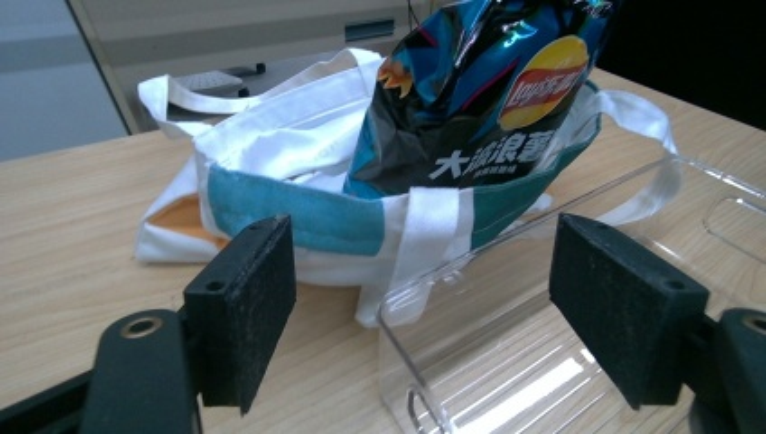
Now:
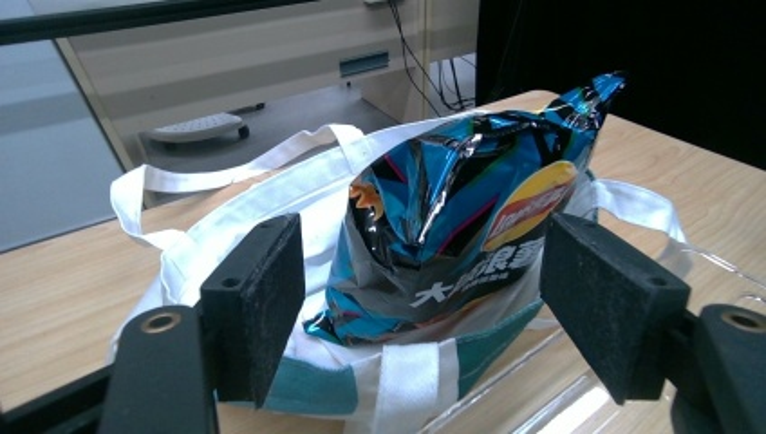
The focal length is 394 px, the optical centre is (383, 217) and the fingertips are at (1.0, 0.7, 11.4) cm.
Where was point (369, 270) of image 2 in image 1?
[393, 143]
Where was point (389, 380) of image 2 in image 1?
[414, 217]
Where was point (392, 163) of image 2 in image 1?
[426, 32]
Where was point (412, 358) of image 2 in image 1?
[437, 198]
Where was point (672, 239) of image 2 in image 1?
[666, 149]
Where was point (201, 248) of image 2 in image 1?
[226, 143]
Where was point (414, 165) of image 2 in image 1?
[448, 25]
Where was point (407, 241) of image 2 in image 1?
[435, 99]
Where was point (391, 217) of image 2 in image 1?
[420, 86]
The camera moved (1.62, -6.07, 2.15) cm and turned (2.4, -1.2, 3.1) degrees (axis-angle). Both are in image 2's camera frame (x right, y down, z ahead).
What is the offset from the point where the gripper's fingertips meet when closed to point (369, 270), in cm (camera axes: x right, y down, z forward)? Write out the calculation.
Same point in image 1: (393, 143)
Lens distortion: small
With the camera's turn undone = (393, 143) rotated by (-2.4, 1.2, -3.1) degrees = (398, 159)
Parallax in y = 159 − 270 = -111 px
Pixels from centre = 159 − 217 = -58 px
Depth = (focal length × move down − pixels from centre × move ahead) / parallax = (394 × (-6.07) − (-58) × 2.15) / (-111) = (-2391.58 − (-124.7)) / (-111) = -2266.88 / (-111) = 20.4 cm
Right of the camera = (x − centre x) × depth / focal length = (369 − 383) × 20.4 / 394 = -0.7 cm
Down from the camera = (y − centre y) × depth / focal length = (270 − 217) × 20.4 / 394 = 2.7 cm
Offset = (right, down, depth) − fingertips = (-0.7, 2.7, 20.4) − (1.0, 0.7, 11.4) = (-1.7, 2.0, 9.0) cm
Is that point where the fingertips would close? no
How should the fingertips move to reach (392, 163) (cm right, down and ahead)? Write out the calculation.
Same point in image 1: (426, 32)
Lens distortion: small
With the camera's turn undone = (426, 32) rotated by (-2.4, 1.2, -3.1) degrees = (424, 49)
Parallax in y = 49 − 163 = -114 px
Pixels from centre = 49 − 217 = -168 px
Depth = (focal length × move down − pixels from centre × move ahead) / parallax = (394 × (-6.07) − (-168) × 2.15) / (-114) = (-2391.58 − (-361.2)) / (-114) = -2030.38 / (-114) = 17.8 cm
Right of the camera = (x − centre x) × depth / focal length = (392 − 383) × 17.8 / 394 = 0.4 cm
Down from the camera = (y − centre y) × depth / focal length = (163 − 217) × 17.8 / 394 = -2.4 cm
Offset = (right, down, depth) − fingertips = (0.4, -2.4, 17.8) − (1.0, 0.7, 11.4) = (-0.6, -3.1, 6.4) cm
Is that point where the fingertips would close? no
